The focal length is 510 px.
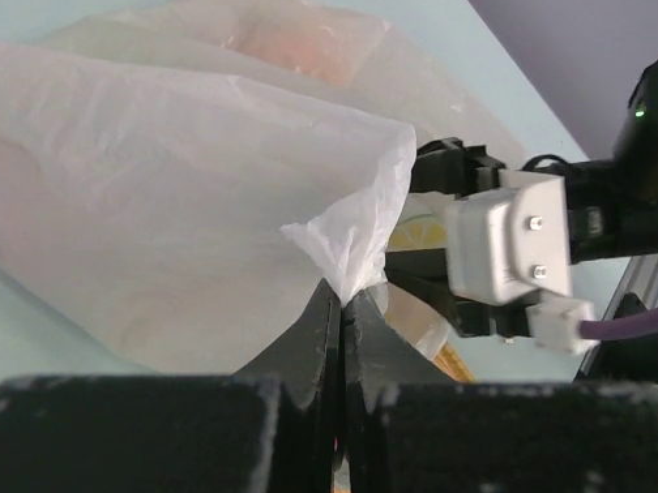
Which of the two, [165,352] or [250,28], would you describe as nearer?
[165,352]

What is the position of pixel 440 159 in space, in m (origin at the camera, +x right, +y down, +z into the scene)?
(0.060, -0.047, 0.272)

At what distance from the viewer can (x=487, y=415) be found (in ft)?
0.11

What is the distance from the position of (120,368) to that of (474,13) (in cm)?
65.7

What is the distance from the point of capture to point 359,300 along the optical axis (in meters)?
0.12

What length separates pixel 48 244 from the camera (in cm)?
31.7

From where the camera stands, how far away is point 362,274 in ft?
0.44

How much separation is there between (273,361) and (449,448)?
59 millimetres

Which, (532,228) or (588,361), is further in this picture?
(588,361)

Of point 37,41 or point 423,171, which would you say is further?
point 37,41

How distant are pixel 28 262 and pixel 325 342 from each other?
0.948 feet

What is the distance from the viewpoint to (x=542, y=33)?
0.75 m

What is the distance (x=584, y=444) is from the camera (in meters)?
0.03

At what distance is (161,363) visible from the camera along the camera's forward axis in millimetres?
333

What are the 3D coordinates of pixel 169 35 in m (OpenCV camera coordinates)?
(-0.129, -0.170, 0.409)

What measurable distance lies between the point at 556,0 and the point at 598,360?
1.672ft

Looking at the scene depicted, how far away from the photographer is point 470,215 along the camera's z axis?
0.661 feet

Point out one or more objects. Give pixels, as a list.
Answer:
- bag (161,172)
